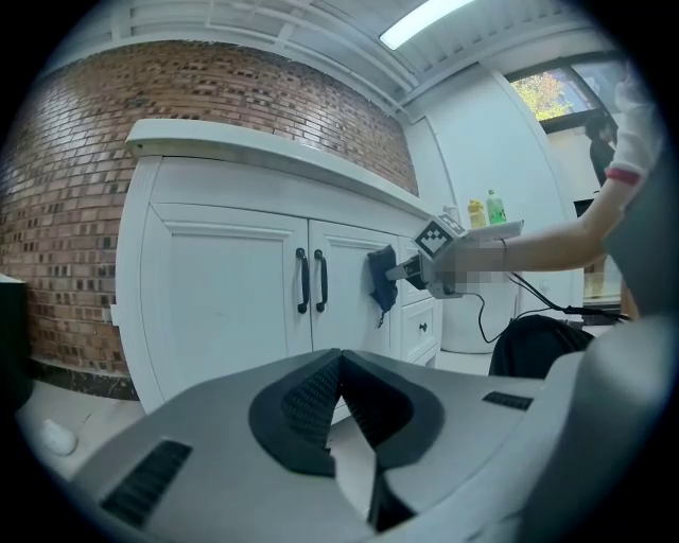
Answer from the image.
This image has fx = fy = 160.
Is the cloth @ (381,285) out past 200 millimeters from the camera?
yes

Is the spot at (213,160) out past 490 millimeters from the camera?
no

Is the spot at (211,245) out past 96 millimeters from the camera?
yes

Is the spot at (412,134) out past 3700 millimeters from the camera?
no

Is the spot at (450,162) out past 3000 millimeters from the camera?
no

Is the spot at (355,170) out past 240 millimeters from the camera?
yes

